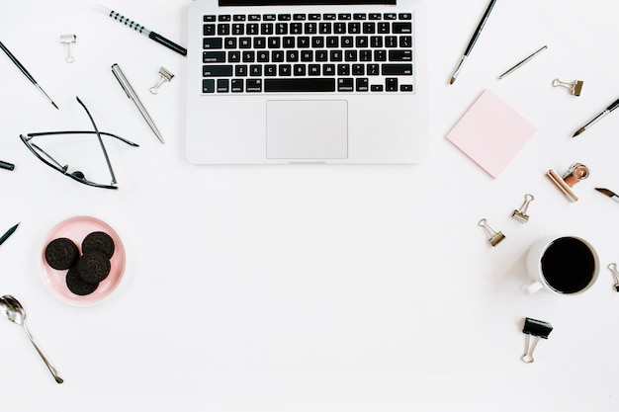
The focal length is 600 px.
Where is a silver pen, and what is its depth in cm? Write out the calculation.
Pixel: (134, 98)
Opposite edges: (112, 64), (162, 142)
Span in the image = √((162 - 112)² + (142 - 64)²) = 93 px
Real span ≈ 12.3 cm
Distance = focal length · real span / span in the image = 600 · 12.3 / 93 = 79.4 cm
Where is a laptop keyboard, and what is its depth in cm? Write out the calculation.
Pixel: (309, 52)
Opposite edges: (204, 54), (413, 52)
Span in the image = √((413 - 204)² + (54 - 52)²) = 209 px
Real span ≈ 26.8 cm
Distance = focal length · real span / span in the image = 600 · 26.8 / 209 = 76.9 cm
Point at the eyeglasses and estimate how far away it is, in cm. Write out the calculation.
Pixel: (65, 166)
Opposite edges: (22, 140), (137, 146)
Span in the image = √((137 - 22)² + (146 - 140)²) = 115 px
Real span ≈ 15.3 cm
Distance = focal length · real span / span in the image = 600 · 15.3 / 115 = 79.8 cm
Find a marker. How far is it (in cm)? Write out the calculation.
Pixel: (146, 32)
Opposite edges: (104, 8), (186, 53)
Span in the image = √((186 - 104)² + (53 - 8)²) = 94 px
Real span ≈ 12.4 cm
Distance = focal length · real span / span in the image = 600 · 12.4 / 94 = 79.1 cm
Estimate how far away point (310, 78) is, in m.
0.76
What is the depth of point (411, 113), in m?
0.76
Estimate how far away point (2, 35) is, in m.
0.80
